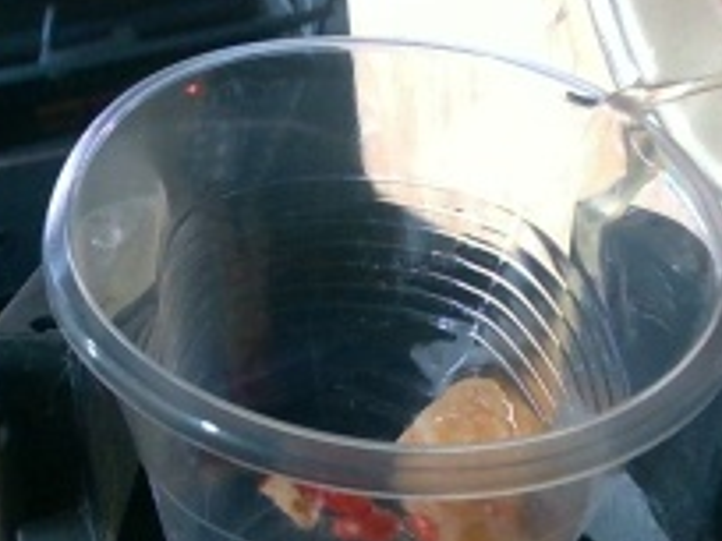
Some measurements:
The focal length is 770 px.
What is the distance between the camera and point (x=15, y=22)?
1.9 metres
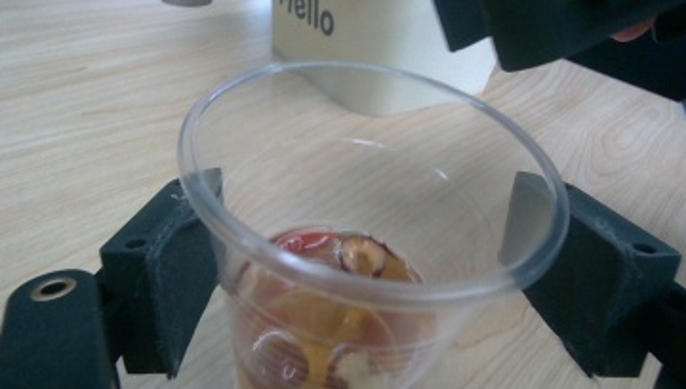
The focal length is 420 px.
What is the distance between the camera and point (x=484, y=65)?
0.3 metres
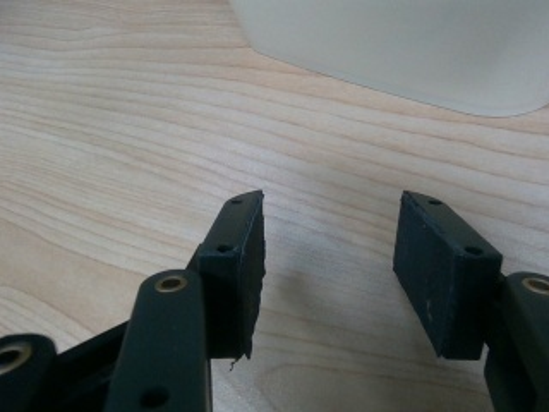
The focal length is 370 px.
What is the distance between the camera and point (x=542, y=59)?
0.1 metres
